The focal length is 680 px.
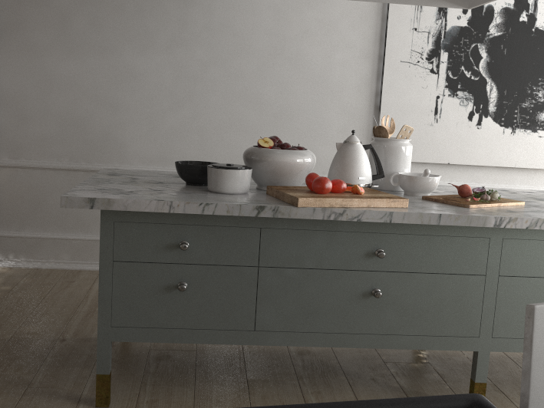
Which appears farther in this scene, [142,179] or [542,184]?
[542,184]

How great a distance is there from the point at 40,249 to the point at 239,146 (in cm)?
132

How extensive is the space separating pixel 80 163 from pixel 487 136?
2438 millimetres

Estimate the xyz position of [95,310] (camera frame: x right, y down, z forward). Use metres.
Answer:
(-0.85, 0.51, 3.29)

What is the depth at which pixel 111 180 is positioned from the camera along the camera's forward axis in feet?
8.23

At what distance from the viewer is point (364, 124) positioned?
4095 mm

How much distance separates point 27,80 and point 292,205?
236 cm

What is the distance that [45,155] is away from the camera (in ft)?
13.0

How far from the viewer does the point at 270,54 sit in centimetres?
398

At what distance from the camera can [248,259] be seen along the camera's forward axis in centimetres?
225

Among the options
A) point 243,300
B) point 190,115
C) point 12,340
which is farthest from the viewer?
point 190,115

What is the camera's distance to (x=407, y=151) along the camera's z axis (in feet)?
8.92

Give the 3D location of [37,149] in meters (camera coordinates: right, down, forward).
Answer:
(-1.36, -0.32, 3.94)

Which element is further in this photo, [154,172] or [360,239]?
[154,172]

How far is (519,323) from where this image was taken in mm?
2368

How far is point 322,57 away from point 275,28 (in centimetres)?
32

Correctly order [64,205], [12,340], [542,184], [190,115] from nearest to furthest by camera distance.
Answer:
[64,205], [12,340], [190,115], [542,184]

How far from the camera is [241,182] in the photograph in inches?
91.9

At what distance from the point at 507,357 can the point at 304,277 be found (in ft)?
4.10

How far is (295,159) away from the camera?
2.42 m

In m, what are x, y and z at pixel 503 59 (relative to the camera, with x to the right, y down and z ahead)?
(1.39, -0.87, 4.07)

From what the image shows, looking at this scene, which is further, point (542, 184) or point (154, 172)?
point (542, 184)

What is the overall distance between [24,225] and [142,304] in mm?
2053
